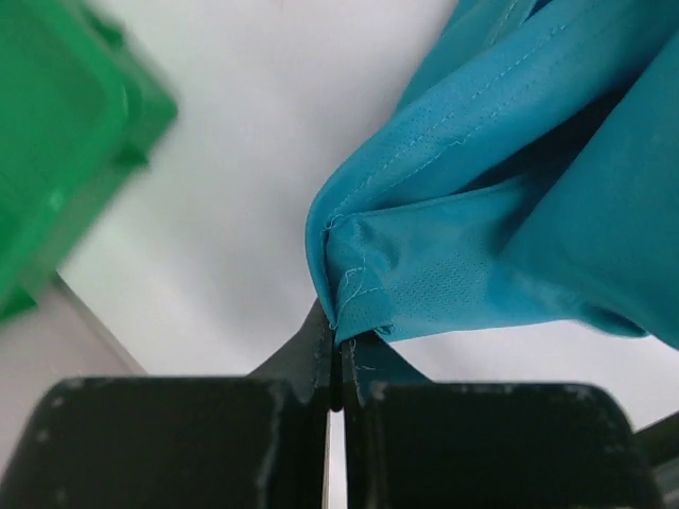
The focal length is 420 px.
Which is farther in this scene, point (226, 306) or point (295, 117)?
point (226, 306)

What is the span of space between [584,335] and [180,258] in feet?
0.792

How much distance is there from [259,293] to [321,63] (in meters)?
0.138

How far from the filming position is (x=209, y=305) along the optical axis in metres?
0.271

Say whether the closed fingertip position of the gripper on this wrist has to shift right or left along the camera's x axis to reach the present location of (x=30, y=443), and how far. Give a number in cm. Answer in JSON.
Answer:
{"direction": "left", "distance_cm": 2.3}

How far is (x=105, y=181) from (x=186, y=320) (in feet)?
0.333

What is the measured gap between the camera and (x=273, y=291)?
0.256 meters

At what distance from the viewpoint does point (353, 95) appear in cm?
21.7

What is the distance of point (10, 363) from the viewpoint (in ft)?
1.035

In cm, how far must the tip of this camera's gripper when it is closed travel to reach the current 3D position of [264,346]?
13.4

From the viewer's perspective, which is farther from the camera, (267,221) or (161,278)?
(161,278)

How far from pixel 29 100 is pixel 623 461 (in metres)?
0.341

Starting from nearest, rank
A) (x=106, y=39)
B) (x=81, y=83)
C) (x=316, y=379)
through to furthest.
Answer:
(x=316, y=379) → (x=106, y=39) → (x=81, y=83)

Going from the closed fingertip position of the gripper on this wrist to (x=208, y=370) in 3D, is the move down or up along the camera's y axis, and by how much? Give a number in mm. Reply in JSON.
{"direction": "down", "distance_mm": 60}

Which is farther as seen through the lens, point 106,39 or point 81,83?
point 81,83

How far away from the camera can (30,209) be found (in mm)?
283

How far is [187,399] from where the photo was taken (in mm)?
34

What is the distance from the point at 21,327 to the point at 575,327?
38.0cm

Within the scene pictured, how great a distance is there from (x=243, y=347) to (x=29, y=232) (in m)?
0.135

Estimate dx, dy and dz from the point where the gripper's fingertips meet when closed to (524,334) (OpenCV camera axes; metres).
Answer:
(0.101, 0.025, 0.077)

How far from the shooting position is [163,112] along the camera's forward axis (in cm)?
22.9

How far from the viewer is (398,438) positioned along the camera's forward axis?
32mm

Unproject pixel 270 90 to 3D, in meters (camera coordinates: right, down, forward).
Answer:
(-0.040, -0.092, 0.226)

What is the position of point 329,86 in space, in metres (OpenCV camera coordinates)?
(-0.007, -0.091, 0.218)

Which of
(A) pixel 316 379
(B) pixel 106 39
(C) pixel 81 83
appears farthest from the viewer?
(C) pixel 81 83

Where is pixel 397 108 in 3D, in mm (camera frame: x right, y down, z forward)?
(27, -75, 209)

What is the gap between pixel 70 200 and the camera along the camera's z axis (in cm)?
20.6
